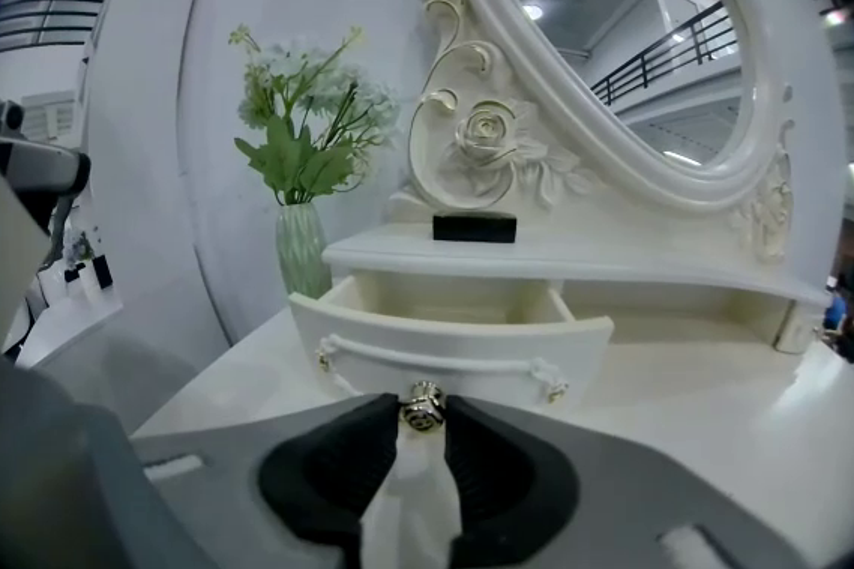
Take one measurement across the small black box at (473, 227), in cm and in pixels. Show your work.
Physical span ~ 6.4 cm
Edge pixels: (433, 227), (515, 227)
Span in pixels = 515 - 433 = 82 px
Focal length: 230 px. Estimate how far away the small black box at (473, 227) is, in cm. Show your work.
Distance = focal length * physical span / span in pixels = 230 * 6.4 / 82 = 18.0 cm
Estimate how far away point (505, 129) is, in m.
0.191
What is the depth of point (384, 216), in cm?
32.0
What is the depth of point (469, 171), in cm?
23.5
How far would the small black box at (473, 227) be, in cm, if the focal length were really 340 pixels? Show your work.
Distance = focal length * physical span / span in pixels = 340 * 6.4 / 82 = 26.5 cm
